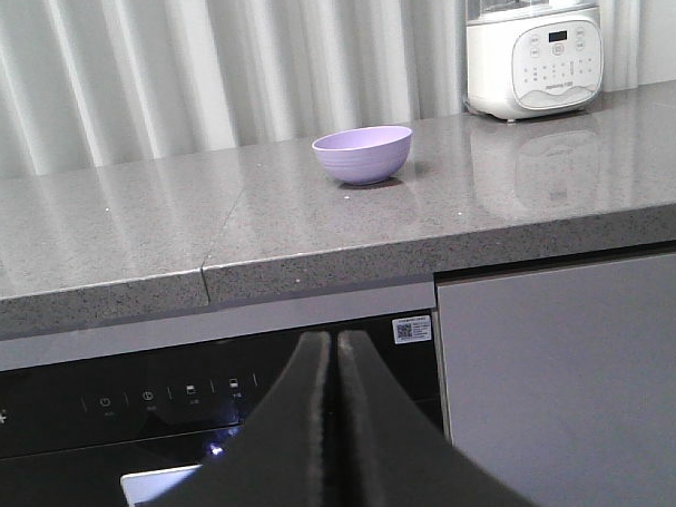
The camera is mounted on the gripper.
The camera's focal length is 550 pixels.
Q1. How far away does the spot at pixel x=623, y=225 sit from the point where this was shot, in mm?
A1. 540 millimetres

Q2. How far away does the spot at pixel x=607, y=354 sit from the point where this was shot, in mm?
A2. 612 millimetres

Q3. How far away does the spot at pixel x=157, y=20 sit from the point where this was shot, in mm?
A3. 1094 millimetres

Q4. How far away does the spot at pixel x=548, y=99 sit from the point where this was shot, in mm?
A4. 921 millimetres

Q5. How far away does the spot at pixel x=415, y=42 sit from the point where this was shot, in mm?
A5. 1129 millimetres

Q6. How far away does the spot at pixel x=363, y=7 sit from the point where this was shot, in mm?
A6. 1088 millimetres

